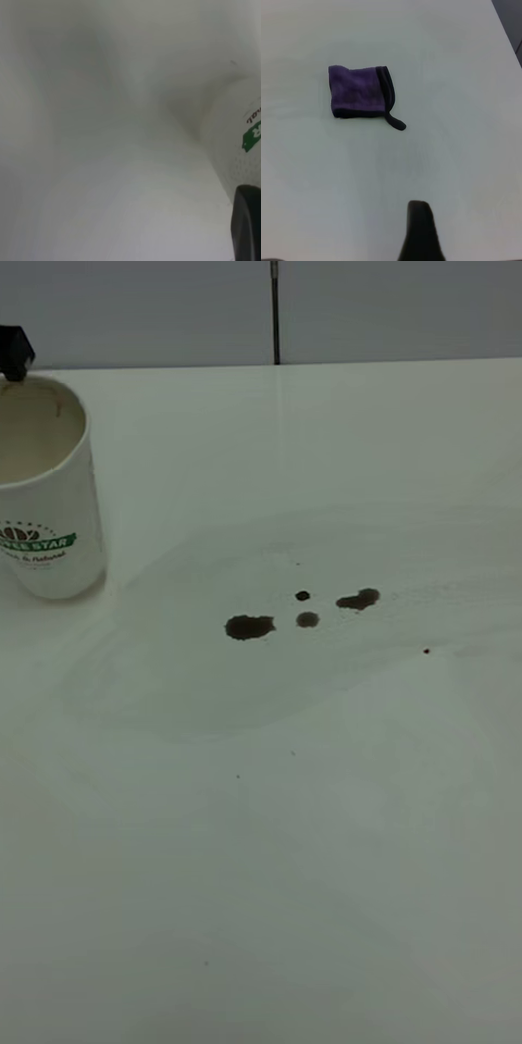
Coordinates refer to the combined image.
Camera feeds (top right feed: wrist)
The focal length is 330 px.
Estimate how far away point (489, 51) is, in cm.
67.2
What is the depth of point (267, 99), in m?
0.60
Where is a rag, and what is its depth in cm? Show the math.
Location: (359, 92)
Opposite edges: (331, 97), (395, 98)
Span in pixels = √((395 - 331)² + (98 - 97)²) = 64 px
Physical span ≈ 11.3 cm
Distance from the camera = focal length × physical span / span in pixels = 330 × 11.3 / 64 = 58.3 cm
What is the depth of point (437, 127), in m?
0.57
